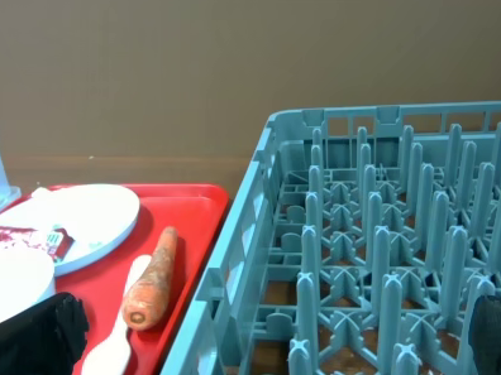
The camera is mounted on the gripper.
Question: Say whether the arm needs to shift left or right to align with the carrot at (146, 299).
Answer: From what I can see, left.

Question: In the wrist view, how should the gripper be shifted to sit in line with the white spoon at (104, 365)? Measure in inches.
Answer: Roughly 5.1 in to the left and 7.6 in down.

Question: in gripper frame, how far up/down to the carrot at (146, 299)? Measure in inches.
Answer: The TCP, moving up or down in the gripper's frame to center on the carrot at (146, 299), needs to go 6.5 in down.

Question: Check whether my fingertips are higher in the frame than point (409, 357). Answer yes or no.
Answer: Yes.

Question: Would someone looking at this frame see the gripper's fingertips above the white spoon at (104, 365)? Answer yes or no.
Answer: Yes.

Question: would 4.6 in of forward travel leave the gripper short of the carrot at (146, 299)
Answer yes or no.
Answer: Yes.

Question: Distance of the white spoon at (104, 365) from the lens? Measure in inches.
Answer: Somewhere near 12.0 in.

